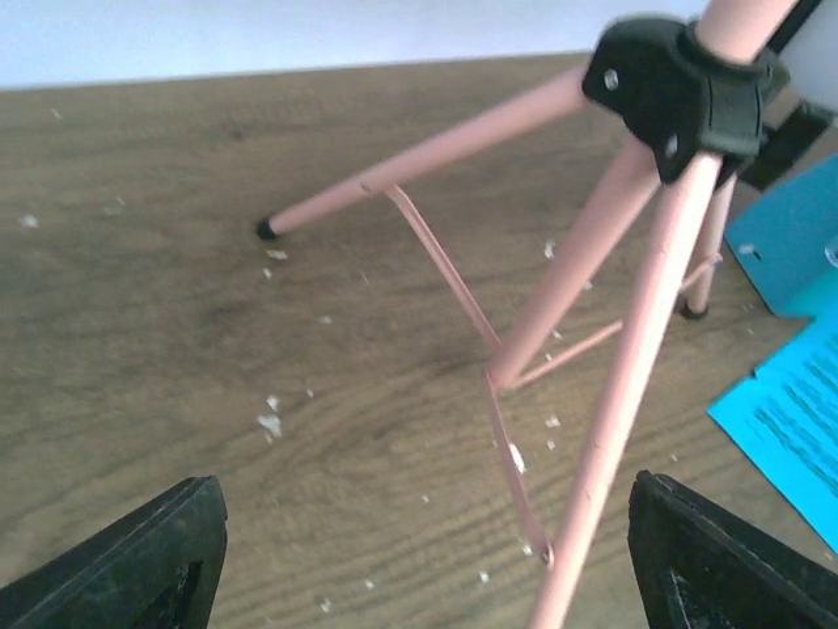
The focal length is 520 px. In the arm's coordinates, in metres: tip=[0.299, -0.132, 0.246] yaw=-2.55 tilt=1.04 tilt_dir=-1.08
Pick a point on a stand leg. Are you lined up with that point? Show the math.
Stand leg: at (685, 202)
Going straight down, the gripper lands at: (362, 611)
Offset right in the picture ≈ 0.077 m
Offset up in the picture ≈ 0.088 m
Picture right, in the arm's axes = (cos(yaw), sin(yaw)) = (cos(-2.55), sin(-2.55)) = (-0.830, -0.558)
Picture up, in the arm's axes = (-sin(yaw), cos(yaw)) = (0.558, -0.830)
Move = offset right × picture right + offset up × picture up = 0.077 × (-0.830, -0.558) + 0.088 × (0.558, -0.830) = (-0.015, -0.116) m
Target = tip + move = (0.299, -0.132) + (-0.015, -0.116) = (0.284, -0.248) m
Distance to move = √((-0.015)² + (-0.116)²) = 0.117 m
Lined up (within 0.02 m)? 0.117 ≥ 0.02, so no
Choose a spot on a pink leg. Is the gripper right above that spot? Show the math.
Pink leg: at (623, 190)
Going straight down, the gripper lands at: (362, 611)
Offset right in the picture ≈ 0.079 m
Offset up in the picture ≈ 0.121 m
Picture right, in the arm's axes = (cos(yaw), sin(yaw)) = (cos(-2.55), sin(-2.55)) = (-0.830, -0.558)
Picture up, in the arm's axes = (-sin(yaw), cos(yaw)) = (0.558, -0.830)
Move = offset right × picture right + offset up × picture up = 0.079 × (-0.830, -0.558) + 0.121 × (0.558, -0.830) = (0.002, -0.145) m
Target = tip + move = (0.299, -0.132) + (0.002, -0.145) = (0.301, -0.277) m
Distance to move = √(0.002² + (-0.145)²) = 0.145 m
Lined up (within 0.02 m)? 0.145 ≥ 0.02, so no
